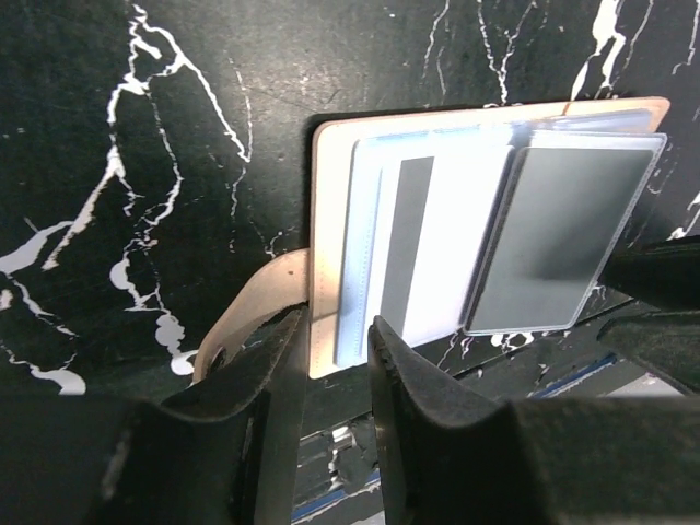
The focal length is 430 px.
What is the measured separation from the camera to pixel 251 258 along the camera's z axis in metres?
0.134

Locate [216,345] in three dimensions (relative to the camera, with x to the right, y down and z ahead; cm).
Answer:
(-4.3, 2.7, 14.7)

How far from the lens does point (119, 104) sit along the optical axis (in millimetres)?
95

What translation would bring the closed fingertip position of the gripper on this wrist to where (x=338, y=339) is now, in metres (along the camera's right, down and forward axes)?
(0.000, 0.010, 0.016)

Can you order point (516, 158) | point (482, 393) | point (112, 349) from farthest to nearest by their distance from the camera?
point (482, 393) > point (516, 158) > point (112, 349)

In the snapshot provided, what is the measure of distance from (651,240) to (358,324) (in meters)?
0.212

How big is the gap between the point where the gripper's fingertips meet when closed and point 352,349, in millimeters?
28

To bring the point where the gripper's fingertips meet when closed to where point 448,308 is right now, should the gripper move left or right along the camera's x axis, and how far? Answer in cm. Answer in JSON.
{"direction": "right", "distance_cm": 4.9}

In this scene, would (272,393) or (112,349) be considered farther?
(112,349)

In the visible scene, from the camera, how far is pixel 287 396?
0.321 ft

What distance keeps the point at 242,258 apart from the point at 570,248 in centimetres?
13.4

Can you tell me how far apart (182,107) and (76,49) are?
23 millimetres

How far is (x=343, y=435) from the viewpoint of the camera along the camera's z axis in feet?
0.739

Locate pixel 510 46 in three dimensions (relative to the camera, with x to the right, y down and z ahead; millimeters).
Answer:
(53, -69, 135)

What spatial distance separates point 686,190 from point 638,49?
0.416 ft

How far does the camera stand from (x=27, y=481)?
0.030 meters

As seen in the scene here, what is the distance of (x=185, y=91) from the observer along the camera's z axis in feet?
0.328

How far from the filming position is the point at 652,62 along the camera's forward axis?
0.557 ft

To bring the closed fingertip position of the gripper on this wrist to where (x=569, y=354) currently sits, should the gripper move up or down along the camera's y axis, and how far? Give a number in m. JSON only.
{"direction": "down", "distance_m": 0.045}

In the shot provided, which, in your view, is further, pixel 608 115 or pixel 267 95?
pixel 608 115

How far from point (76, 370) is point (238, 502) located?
0.298ft

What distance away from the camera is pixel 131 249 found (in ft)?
0.378

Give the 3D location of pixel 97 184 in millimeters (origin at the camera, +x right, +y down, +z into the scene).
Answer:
(-59, -20, 102)

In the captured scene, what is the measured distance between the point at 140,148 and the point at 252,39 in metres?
0.037

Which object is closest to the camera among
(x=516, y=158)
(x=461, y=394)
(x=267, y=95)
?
(x=461, y=394)

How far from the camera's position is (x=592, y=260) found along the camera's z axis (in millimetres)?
183

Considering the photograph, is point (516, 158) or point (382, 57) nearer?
point (382, 57)
